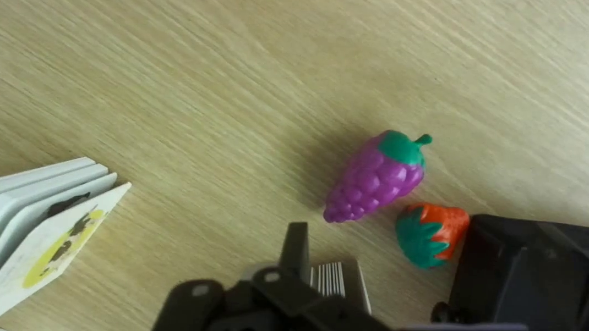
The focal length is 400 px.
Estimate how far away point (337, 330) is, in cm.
8.6
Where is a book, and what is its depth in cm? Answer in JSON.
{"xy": [55, 199], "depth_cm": 20.6}
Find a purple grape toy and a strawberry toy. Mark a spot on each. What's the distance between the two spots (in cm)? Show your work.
Purple grape toy: at (385, 169), depth ≈ 23.8 cm
Strawberry toy: at (431, 224), depth ≈ 25.0 cm
Difference across the image ≈ 4.5 cm
Depth difference = 25.0 - 23.8 = 1.2 cm
Total distance = sqrt(difference across the image^2 + depth difference^2) = sqrt(4.5^2 + 1.2^2) = 4.7 cm
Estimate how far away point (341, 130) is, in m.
0.275
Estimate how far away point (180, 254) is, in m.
0.288
